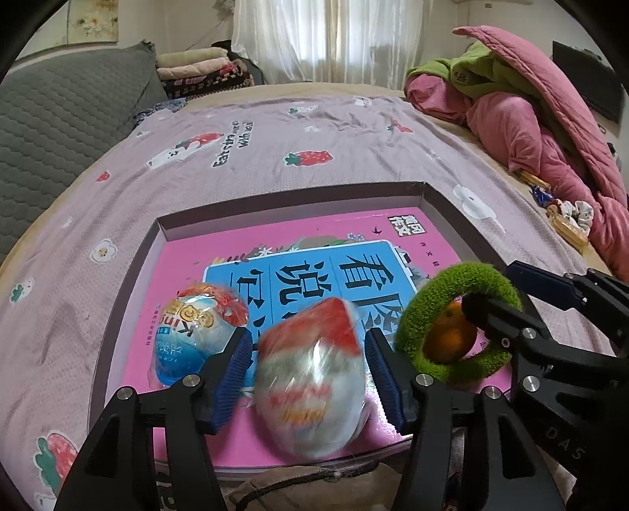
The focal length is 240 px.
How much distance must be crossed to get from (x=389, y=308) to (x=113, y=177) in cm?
55.3

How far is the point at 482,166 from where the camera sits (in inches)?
13.23

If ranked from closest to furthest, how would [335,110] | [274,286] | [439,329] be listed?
[439,329] → [274,286] → [335,110]

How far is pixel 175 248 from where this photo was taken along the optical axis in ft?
0.734

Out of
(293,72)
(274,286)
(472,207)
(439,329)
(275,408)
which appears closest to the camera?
(275,408)

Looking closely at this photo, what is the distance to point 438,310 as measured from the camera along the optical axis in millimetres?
105

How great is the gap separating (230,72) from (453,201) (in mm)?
1780

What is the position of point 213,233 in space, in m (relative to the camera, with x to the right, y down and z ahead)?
(-0.101, -0.038, 0.236)

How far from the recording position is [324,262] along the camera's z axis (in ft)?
0.657

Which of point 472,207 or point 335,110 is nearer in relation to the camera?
point 472,207

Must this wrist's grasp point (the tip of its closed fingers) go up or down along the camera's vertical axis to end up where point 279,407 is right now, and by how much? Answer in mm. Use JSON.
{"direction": "down", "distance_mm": 19}

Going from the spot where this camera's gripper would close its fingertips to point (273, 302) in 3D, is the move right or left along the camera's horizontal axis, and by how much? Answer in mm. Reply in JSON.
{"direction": "left", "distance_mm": 27}

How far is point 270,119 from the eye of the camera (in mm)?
495

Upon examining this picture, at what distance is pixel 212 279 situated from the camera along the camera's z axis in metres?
0.195

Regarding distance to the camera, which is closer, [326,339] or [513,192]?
[326,339]

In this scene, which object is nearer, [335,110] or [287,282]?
[287,282]

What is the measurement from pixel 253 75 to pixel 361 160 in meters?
2.273

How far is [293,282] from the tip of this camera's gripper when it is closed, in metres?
0.063

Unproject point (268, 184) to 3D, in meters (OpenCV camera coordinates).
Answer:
(-0.056, -0.111, 0.301)

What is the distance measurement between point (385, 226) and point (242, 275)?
0.144m

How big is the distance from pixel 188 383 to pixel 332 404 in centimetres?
5.2

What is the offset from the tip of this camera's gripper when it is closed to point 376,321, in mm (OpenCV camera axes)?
(45, 1, 29)

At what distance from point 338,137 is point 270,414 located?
459 mm

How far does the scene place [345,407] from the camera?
0.083 m

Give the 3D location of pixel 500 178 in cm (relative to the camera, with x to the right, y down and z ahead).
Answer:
(33.0, -15.8, 30.4)

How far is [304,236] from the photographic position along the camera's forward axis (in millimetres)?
226

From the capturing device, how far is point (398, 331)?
11.7cm
